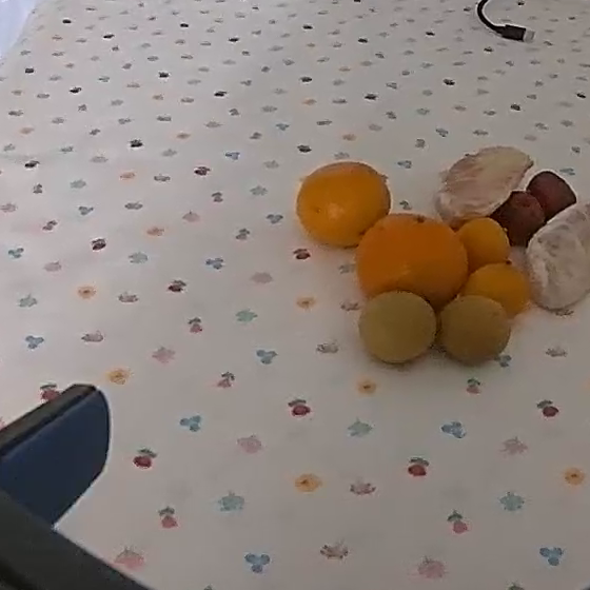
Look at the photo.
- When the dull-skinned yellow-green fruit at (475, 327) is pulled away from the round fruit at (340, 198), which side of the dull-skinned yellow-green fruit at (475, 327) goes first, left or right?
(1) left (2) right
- (2) right
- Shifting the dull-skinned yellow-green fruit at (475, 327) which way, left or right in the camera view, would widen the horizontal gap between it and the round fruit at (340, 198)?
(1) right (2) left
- (1) right
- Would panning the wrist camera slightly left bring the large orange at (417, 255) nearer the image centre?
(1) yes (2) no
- (2) no
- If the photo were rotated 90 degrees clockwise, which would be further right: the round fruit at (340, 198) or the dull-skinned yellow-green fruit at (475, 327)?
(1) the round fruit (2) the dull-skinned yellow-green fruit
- (1) the round fruit
